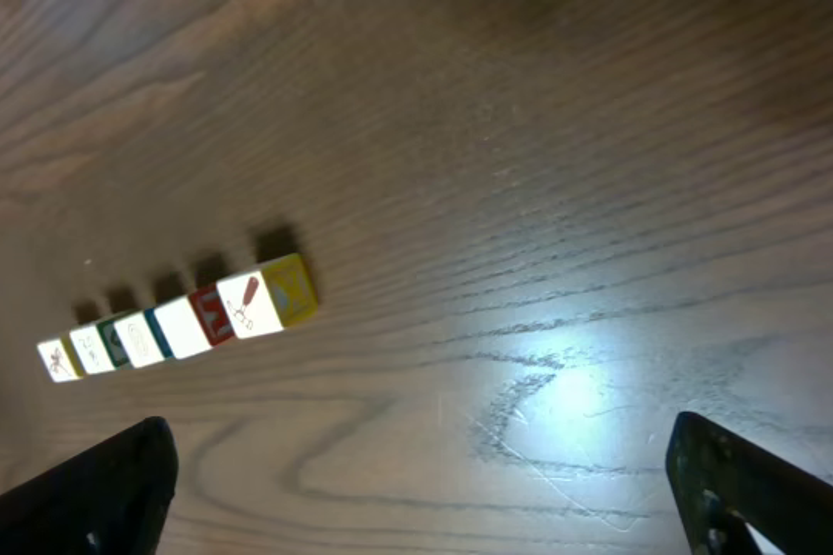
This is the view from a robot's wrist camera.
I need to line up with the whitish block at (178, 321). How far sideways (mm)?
left by 120 mm
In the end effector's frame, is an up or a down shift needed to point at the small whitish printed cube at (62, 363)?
down
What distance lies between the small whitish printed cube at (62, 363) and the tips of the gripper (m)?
0.31 m
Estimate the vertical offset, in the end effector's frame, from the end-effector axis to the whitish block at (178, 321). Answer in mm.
down by 55 mm
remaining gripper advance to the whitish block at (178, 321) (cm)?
15 cm
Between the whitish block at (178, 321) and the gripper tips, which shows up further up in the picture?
the whitish block at (178, 321)
